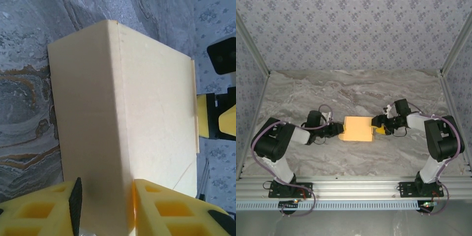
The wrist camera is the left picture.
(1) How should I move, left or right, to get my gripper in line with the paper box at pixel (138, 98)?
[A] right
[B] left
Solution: A
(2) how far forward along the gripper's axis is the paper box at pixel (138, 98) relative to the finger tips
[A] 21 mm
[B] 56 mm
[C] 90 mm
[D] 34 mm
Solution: A
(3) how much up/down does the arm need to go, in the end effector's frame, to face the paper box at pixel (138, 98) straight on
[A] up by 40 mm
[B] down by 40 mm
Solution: A
